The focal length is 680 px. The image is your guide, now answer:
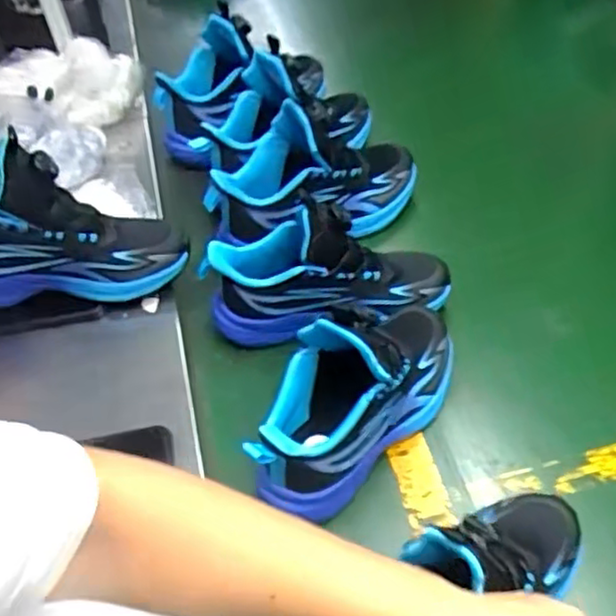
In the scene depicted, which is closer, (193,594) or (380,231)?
(193,594)

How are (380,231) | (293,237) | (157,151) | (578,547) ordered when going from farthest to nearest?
1. (157,151)
2. (380,231)
3. (293,237)
4. (578,547)

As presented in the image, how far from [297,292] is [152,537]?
357 millimetres

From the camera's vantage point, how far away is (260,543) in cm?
31.8

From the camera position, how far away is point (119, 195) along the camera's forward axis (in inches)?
33.12

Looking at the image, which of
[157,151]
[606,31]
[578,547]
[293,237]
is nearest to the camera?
[578,547]

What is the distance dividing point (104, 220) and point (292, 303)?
0.211 m

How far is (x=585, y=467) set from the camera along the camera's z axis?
57.1 centimetres

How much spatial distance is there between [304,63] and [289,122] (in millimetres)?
271

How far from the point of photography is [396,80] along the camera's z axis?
1.417 m

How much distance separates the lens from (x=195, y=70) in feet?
3.160

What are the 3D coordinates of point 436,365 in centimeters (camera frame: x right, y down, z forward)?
(11.6, 5.3, 61.1)

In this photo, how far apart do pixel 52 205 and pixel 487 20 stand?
3.400ft

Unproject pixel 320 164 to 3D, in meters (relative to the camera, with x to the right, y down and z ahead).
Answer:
(0.013, -0.147, 0.712)

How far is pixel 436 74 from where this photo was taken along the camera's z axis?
56.45 inches

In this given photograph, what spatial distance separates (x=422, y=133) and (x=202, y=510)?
133.0 cm

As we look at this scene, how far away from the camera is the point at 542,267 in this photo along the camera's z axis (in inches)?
31.19

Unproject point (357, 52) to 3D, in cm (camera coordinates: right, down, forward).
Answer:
(9.9, -49.9, 137.0)

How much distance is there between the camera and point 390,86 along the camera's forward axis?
1.430m

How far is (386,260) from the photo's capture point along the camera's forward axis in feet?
2.274

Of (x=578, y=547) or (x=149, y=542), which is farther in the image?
(x=578, y=547)

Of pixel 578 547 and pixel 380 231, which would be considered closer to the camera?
pixel 578 547
